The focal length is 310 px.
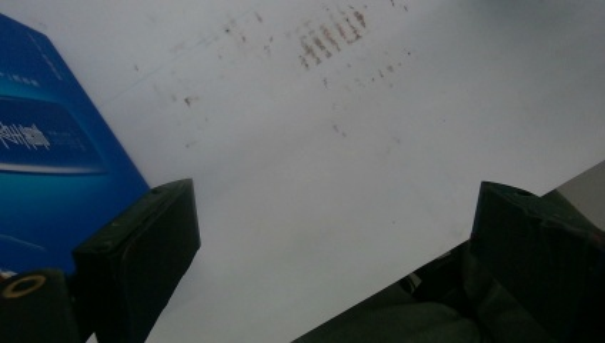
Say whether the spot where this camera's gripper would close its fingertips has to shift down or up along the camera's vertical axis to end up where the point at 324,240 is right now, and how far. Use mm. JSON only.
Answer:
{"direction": "down", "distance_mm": 61}

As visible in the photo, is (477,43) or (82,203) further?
(477,43)

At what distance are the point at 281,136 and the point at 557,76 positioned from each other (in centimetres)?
27.2

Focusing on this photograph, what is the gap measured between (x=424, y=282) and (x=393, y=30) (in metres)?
0.422

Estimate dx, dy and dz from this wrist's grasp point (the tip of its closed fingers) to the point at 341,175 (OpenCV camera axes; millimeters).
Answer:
(28, -4, 190)

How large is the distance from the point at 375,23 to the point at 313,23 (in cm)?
6.0

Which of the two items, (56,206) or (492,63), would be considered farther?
(492,63)

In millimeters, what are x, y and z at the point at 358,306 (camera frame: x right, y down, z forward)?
(78, 188, 432)

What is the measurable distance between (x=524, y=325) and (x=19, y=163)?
1.815 feet

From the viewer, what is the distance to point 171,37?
0.292m

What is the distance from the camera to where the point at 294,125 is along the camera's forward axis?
29.9 cm

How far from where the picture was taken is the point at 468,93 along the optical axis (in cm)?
29.8

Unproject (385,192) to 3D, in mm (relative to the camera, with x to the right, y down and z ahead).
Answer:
(82, 20, 305)

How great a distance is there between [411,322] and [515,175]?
256 millimetres

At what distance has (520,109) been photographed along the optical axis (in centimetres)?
29.9

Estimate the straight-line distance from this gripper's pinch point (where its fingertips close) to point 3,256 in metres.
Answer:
0.155

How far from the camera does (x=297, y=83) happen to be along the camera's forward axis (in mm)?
296

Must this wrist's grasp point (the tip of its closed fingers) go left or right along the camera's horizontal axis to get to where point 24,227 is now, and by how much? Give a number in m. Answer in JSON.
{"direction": "left", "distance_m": 0.155}

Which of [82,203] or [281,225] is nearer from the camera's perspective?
[82,203]

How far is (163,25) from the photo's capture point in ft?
0.956

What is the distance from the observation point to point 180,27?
292 millimetres

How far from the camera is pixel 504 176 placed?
0.304 m

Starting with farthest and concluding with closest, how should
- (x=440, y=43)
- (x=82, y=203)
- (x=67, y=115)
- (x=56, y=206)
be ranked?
(x=440, y=43) → (x=67, y=115) → (x=82, y=203) → (x=56, y=206)

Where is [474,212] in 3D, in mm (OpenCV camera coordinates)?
(174, 41, 313)

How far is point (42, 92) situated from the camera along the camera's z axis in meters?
0.236

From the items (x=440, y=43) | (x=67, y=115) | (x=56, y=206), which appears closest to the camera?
(x=56, y=206)

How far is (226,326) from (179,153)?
181 mm
